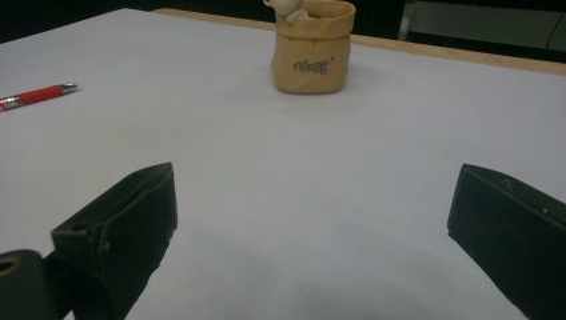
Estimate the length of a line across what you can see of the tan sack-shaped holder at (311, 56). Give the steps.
Physical size ≈ 7.2 cm
Opposite edges: (276, 43), (349, 50)
Size in the image = √((349 - 276)² + (50 - 43)²) = 73 px
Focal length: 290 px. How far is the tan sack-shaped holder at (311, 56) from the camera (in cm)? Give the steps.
Depth = focal length × physical size / size in the image = 290 × 7.2 / 73 = 28.6 cm
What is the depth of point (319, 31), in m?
0.263
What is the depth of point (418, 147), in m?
0.237
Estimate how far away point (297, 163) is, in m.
0.228
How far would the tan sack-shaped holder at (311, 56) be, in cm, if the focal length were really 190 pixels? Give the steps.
Depth = focal length × physical size / size in the image = 190 × 7.2 / 73 = 18.7 cm
